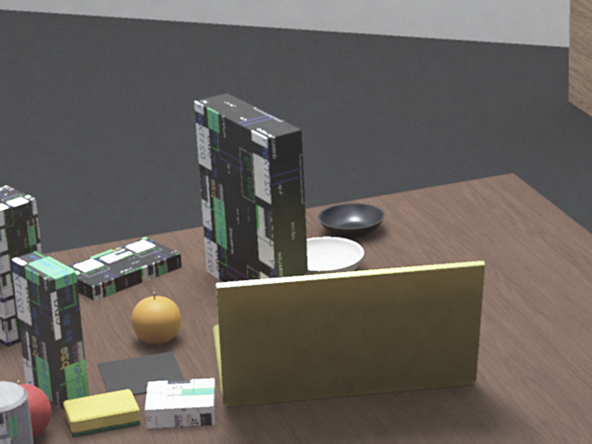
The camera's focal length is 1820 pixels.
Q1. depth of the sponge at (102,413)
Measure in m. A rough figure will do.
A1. 2.3 metres

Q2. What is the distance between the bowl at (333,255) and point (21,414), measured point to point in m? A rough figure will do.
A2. 0.7 metres

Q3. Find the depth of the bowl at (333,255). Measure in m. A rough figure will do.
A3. 2.7 metres

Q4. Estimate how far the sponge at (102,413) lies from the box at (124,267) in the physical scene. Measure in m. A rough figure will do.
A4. 0.4 metres

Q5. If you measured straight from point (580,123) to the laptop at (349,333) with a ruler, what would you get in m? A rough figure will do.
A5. 3.2 metres

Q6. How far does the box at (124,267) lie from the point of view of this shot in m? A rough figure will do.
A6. 2.7 metres

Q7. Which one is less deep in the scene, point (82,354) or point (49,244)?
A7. Point (82,354)

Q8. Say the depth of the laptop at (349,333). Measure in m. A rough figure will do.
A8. 2.2 metres

